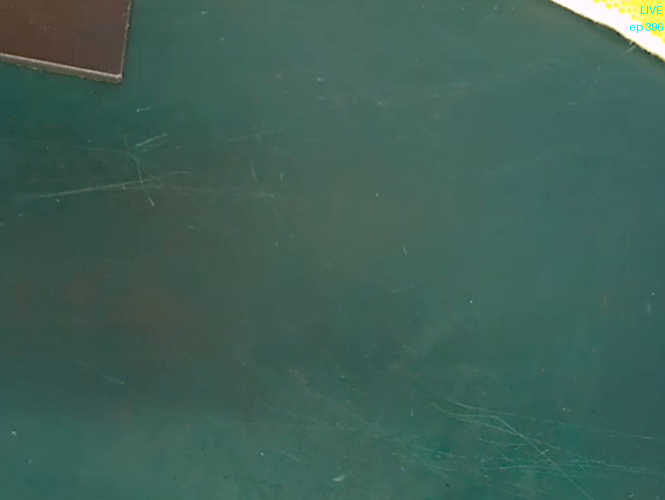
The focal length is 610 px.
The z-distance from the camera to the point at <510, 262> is 29.7 cm.
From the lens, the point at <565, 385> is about 28.3 cm away.
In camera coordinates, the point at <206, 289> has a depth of 25.4 cm.
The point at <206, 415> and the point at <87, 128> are 12.7 cm apart.
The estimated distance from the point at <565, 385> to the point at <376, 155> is 13.0 cm.
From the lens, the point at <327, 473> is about 24.1 cm away.
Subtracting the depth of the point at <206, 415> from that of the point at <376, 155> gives 6.1 cm.
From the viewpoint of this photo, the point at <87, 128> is 26.5 cm away.
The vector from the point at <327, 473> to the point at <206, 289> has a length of 8.7 cm.
